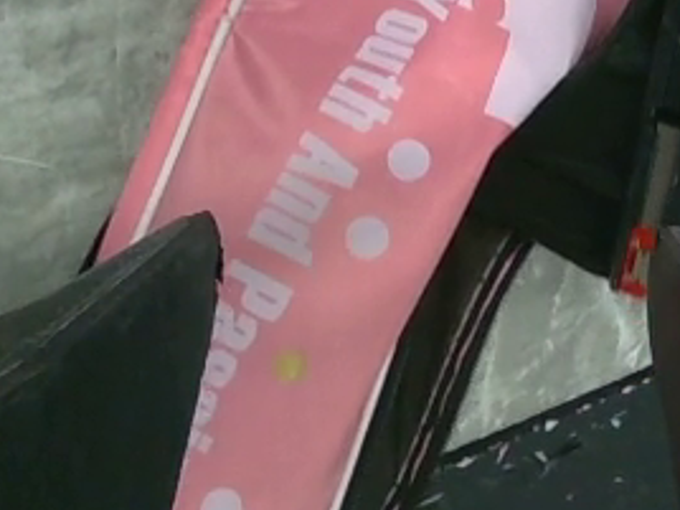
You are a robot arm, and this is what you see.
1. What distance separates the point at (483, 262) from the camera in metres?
0.322
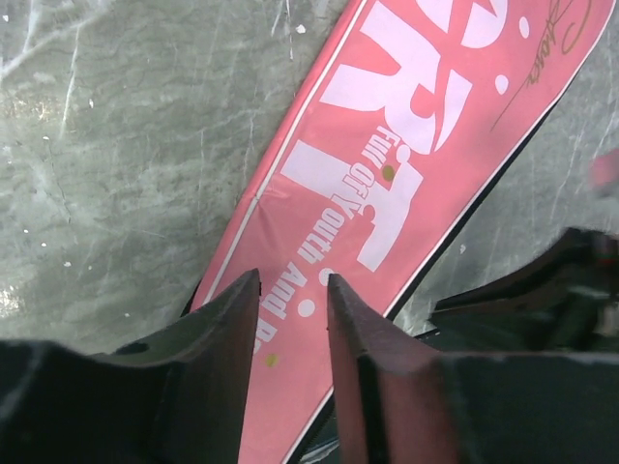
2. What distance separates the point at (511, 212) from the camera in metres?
0.397
